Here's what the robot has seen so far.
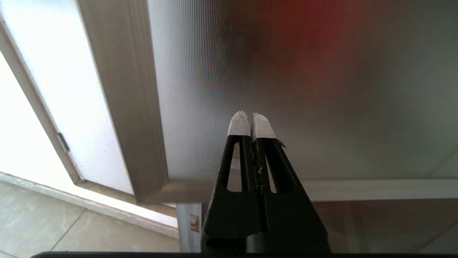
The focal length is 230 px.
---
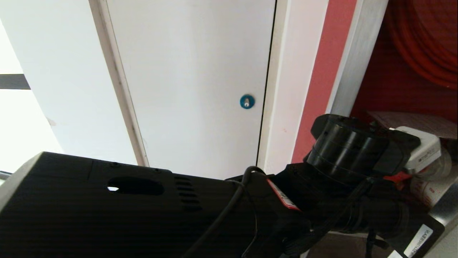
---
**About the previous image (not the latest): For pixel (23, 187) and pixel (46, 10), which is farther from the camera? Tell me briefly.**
That would be pixel (23, 187).

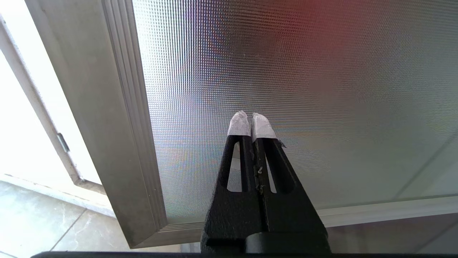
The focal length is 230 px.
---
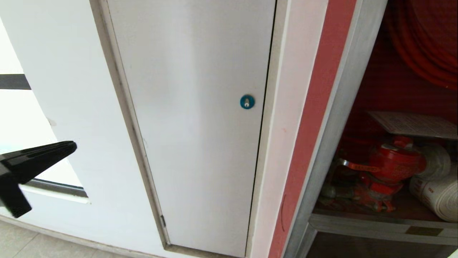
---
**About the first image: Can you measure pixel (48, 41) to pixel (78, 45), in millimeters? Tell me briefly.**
Somewhere around 104 millimetres.

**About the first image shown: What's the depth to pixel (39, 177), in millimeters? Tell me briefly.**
Around 1159 millimetres.

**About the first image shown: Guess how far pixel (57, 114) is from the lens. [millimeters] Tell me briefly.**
I'd say 862 millimetres.

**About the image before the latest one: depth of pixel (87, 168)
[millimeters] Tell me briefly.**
It's 1042 millimetres away.

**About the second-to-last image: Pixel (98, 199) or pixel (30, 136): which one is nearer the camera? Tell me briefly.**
Pixel (30, 136).

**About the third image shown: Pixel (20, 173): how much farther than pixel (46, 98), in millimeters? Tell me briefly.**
Looks like 366 millimetres.

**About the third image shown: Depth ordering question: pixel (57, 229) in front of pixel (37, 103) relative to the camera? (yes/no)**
No.

